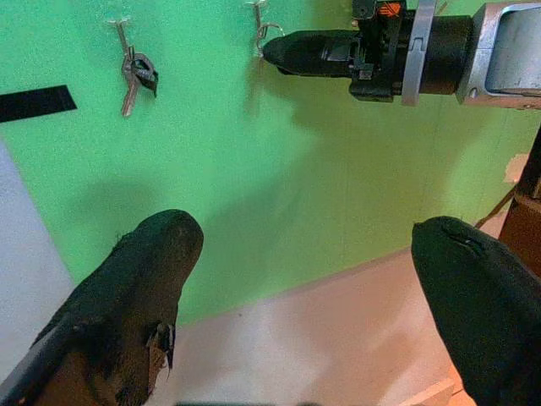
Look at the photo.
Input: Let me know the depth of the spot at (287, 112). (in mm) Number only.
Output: 305
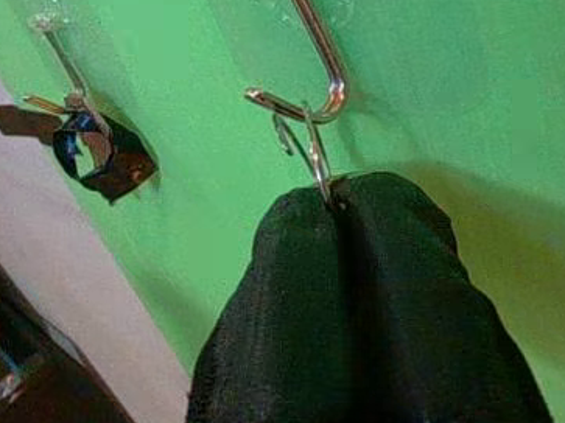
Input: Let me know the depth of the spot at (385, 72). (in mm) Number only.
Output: 93
